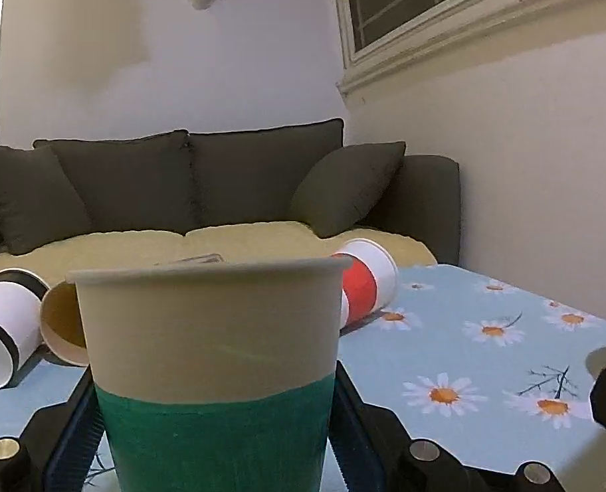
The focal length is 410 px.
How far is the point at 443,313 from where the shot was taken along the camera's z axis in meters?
0.396

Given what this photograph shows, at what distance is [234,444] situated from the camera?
7.5cm

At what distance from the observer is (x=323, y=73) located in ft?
5.078

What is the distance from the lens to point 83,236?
1038 millimetres

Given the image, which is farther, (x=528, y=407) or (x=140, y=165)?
(x=140, y=165)

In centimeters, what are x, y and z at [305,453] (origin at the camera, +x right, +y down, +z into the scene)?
(0.2, 4.7, 8.6)

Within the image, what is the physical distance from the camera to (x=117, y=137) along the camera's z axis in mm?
1362

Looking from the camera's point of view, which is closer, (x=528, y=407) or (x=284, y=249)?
(x=528, y=407)

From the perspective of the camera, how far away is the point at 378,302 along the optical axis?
0.366 meters

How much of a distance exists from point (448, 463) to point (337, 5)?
1784 millimetres

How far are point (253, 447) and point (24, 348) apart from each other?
246 mm

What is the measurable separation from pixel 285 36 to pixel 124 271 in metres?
1.639

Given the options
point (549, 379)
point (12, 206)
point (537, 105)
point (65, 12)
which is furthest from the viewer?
point (65, 12)

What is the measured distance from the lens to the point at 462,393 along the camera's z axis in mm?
241

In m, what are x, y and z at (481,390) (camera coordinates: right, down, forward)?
(0.122, 0.091, 0.242)

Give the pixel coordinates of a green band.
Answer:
[215, 420]

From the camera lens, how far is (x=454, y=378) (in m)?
0.260

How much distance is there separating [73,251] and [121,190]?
38.1cm
